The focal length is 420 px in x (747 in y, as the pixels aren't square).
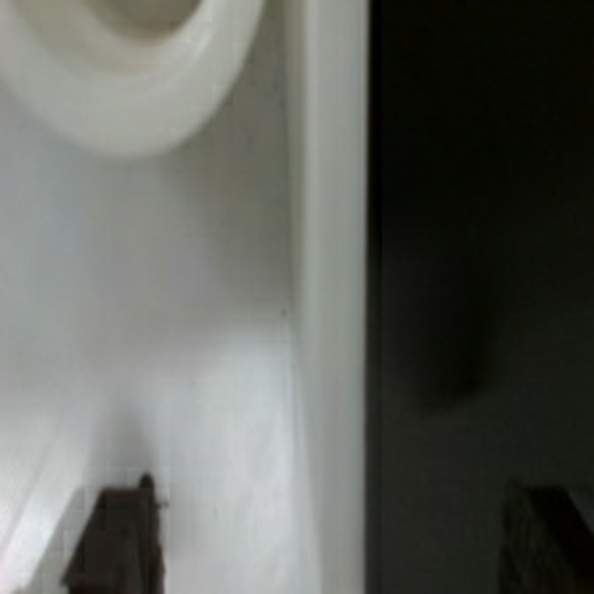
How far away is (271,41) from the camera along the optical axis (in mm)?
77

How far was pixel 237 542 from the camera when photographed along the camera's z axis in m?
0.100

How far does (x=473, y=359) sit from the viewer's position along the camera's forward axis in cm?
10.0

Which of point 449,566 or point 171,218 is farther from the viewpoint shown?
point 449,566

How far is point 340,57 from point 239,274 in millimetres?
31

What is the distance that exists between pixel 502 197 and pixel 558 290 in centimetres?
2.1

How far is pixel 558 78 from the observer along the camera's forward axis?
0.088m

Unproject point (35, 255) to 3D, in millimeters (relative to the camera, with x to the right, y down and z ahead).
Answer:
(-49, -4, 78)

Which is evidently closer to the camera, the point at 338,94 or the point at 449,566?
the point at 338,94

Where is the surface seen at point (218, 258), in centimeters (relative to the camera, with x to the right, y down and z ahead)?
(-1.7, -0.4, 8.5)

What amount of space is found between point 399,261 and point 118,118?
2.28 inches

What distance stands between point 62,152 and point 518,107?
0.089 m

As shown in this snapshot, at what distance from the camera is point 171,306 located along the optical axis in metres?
0.085

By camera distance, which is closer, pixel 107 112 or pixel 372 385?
pixel 107 112

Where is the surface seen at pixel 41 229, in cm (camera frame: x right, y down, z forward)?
(-4.7, -0.6, 7.6)

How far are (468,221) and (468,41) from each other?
21 millimetres

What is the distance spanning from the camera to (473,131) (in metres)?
0.088

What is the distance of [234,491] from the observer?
3.82 inches

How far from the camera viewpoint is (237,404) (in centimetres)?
9.2

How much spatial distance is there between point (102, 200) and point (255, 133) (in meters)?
0.029

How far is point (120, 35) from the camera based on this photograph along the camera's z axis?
0.073 meters
